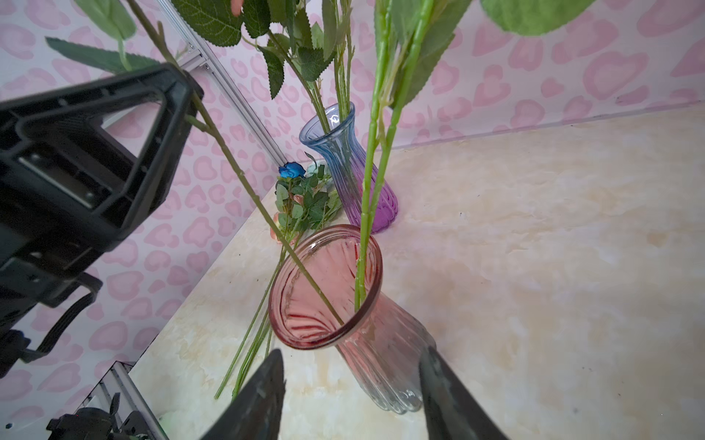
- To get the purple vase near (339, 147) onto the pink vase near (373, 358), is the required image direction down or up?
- down
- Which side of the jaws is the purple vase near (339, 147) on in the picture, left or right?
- left
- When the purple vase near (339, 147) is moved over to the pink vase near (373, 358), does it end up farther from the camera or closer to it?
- closer
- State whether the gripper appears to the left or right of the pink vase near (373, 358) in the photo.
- left
